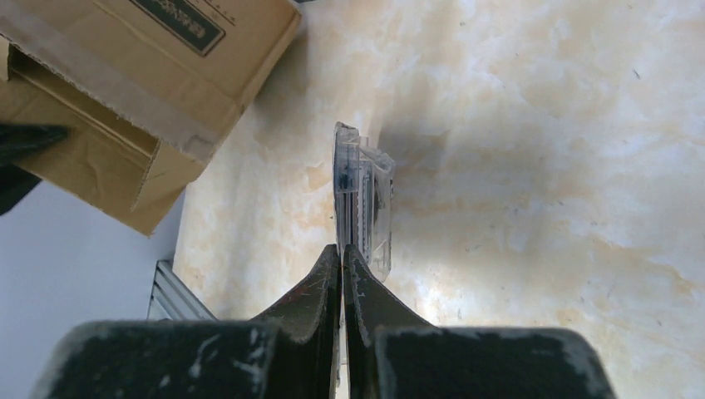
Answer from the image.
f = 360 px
nearer to lens (the point at (x=634, y=284) / the point at (x=99, y=192)): point at (x=634, y=284)
the point at (x=257, y=224)–the point at (x=32, y=363) distance (centimetres): 48
closer to camera (the point at (x=257, y=224) vs the point at (x=32, y=363)): point at (x=257, y=224)
more distant: the point at (x=678, y=265) or the point at (x=237, y=49): point at (x=237, y=49)
camera depth of the point at (x=475, y=73) (centimetres): 28
